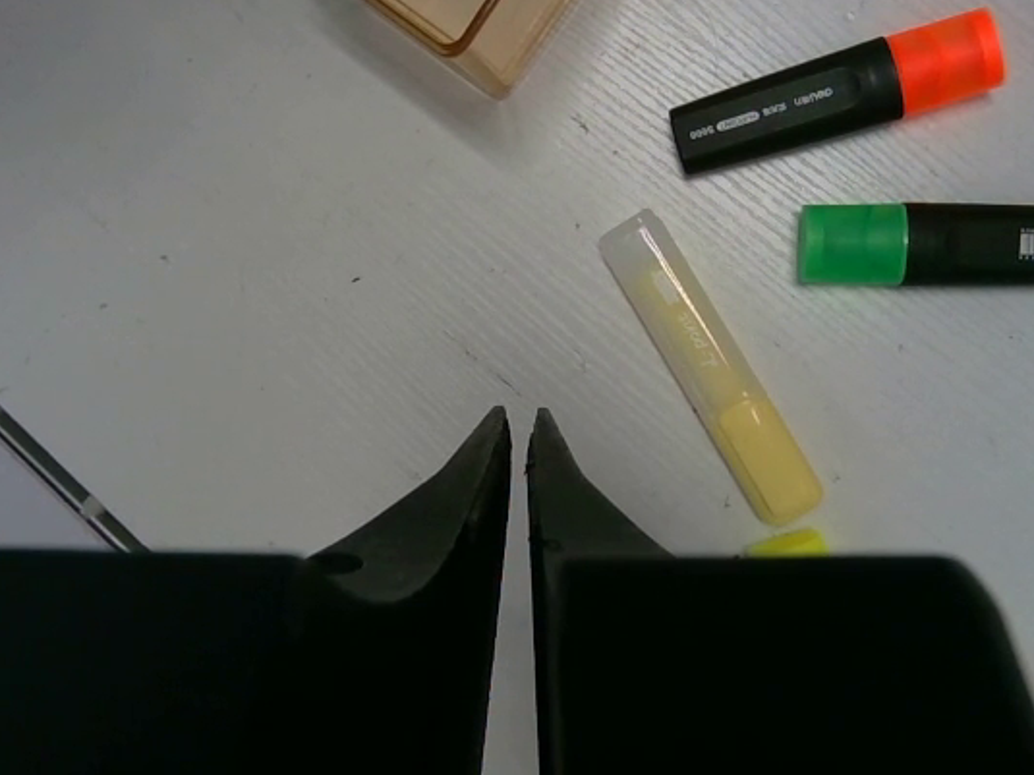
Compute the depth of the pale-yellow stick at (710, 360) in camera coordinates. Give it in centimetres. 26.0 cm from the camera.
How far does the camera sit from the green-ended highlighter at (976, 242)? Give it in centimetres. The green-ended highlighter at (976, 242) sits about 23.9 cm away.
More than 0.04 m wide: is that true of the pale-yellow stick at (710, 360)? no
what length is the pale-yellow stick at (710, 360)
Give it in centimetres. It's 11.7 cm long.
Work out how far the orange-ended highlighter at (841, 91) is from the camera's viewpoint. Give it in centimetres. I'd say 24.4 cm.
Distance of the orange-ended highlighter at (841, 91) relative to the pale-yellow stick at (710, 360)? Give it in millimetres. approx 97 mm
